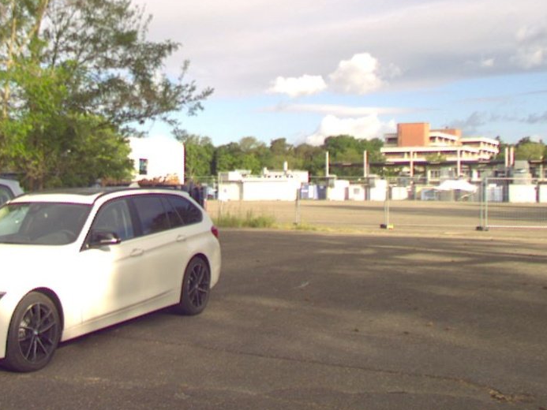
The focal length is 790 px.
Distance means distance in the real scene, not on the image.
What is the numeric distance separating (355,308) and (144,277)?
2846 millimetres

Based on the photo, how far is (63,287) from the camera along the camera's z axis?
656 cm

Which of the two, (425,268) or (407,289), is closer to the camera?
(407,289)

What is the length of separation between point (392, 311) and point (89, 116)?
1454 centimetres

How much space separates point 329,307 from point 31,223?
3637mm

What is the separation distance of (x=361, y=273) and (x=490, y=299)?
8.58 feet

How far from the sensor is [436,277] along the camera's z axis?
1228 cm

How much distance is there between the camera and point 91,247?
280 inches

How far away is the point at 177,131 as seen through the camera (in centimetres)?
1974

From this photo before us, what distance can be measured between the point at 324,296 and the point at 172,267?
9.19 feet

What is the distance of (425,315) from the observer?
9244mm

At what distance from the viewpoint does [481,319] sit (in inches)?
355

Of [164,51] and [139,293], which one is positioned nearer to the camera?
[139,293]

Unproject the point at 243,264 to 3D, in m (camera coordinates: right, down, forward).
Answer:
(-0.56, 1.00, 13.90)

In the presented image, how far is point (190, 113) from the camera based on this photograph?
1926 centimetres

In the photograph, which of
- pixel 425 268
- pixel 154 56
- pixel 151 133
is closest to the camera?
pixel 425 268

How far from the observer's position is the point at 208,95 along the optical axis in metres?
21.8

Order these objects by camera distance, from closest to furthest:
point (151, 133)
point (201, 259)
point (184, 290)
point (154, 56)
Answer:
point (184, 290)
point (201, 259)
point (151, 133)
point (154, 56)

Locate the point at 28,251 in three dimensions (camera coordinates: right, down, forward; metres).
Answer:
(-2.14, 0.40, 6.70)

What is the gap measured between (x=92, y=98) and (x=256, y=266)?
906cm

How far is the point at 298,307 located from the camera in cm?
952

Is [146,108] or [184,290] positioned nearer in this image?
[184,290]

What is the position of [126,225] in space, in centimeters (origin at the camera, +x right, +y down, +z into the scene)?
(-148, 20, 782)
